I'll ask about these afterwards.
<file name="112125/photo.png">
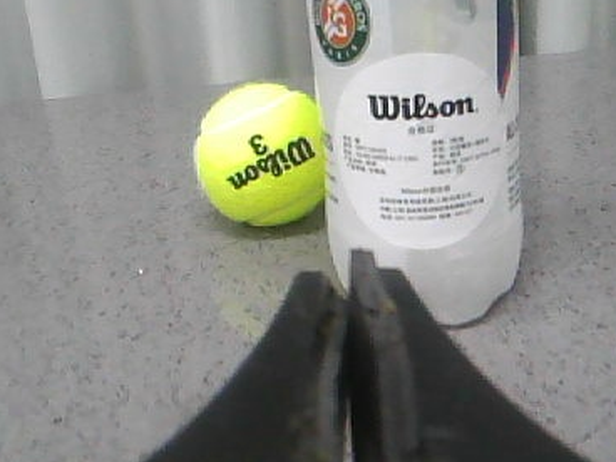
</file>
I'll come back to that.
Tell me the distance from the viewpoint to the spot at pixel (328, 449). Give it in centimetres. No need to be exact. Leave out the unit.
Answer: 8
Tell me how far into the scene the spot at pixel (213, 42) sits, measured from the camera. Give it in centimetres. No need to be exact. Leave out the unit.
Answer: 65
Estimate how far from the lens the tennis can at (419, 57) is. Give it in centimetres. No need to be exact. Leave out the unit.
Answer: 26
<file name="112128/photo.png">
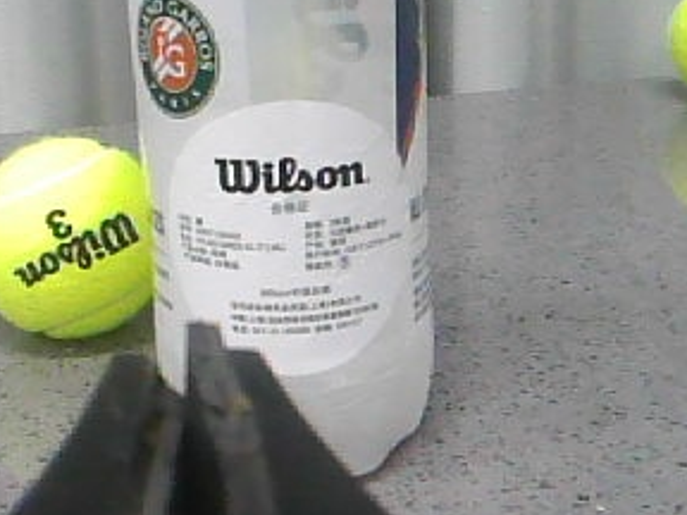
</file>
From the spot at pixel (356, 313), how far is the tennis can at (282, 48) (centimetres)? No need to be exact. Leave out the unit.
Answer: 7
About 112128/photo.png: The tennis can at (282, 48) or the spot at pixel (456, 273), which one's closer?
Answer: tennis can at (282, 48)
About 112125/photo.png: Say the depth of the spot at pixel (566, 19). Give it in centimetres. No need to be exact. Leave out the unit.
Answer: 64
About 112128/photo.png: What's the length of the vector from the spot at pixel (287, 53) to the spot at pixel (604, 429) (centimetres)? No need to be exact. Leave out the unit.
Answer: 14
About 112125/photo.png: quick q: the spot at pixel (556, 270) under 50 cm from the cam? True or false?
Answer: True.
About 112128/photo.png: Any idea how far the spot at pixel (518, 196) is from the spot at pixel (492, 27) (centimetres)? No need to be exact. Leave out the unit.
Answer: 19
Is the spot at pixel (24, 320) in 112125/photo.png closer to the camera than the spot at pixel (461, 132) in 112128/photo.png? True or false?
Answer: True.
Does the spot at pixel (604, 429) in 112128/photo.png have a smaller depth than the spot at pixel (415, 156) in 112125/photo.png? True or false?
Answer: False.
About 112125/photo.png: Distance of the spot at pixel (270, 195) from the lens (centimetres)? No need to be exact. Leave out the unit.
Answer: 37
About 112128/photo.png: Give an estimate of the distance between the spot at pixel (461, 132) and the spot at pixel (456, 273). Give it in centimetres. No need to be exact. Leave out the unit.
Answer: 18
